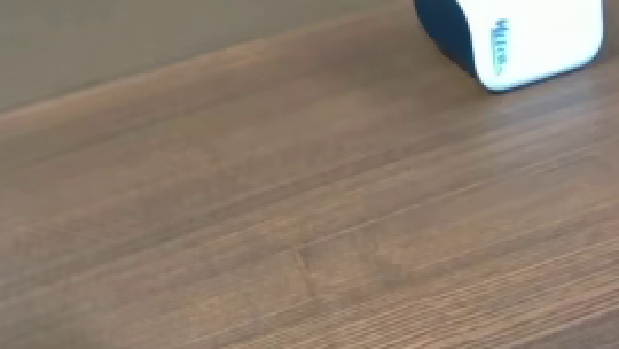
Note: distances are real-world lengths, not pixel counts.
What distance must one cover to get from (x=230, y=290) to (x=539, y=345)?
14.7 cm

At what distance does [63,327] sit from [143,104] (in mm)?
229

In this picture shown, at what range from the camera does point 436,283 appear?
34.8 cm

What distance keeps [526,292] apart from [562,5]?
8.13 inches

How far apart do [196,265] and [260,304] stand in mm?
51

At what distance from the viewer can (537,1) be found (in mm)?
458

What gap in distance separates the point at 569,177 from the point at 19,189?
33.9 centimetres

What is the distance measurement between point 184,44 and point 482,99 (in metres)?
0.254

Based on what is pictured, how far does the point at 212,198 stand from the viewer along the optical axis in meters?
0.436

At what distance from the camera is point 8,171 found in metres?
0.505

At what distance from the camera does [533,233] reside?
0.366 meters

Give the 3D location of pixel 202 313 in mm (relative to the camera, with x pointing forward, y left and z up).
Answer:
(356, 52, -67)

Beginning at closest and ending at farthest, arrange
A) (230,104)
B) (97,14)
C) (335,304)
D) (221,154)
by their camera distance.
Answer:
1. (335,304)
2. (221,154)
3. (230,104)
4. (97,14)

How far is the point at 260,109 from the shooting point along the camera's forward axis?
519 mm

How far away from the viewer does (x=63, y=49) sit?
0.579 metres

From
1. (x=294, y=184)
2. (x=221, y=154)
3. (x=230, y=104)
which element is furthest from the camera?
(x=230, y=104)

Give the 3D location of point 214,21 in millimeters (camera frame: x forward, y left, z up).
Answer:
(604, 78, 123)

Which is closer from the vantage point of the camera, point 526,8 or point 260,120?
point 526,8

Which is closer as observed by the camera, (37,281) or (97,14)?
(37,281)

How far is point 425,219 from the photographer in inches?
15.27

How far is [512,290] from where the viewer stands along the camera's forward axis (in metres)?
0.336

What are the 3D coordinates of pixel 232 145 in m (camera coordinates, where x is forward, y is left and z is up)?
(0.483, 0.051, 0.018)

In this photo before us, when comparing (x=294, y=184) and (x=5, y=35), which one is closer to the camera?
(x=294, y=184)
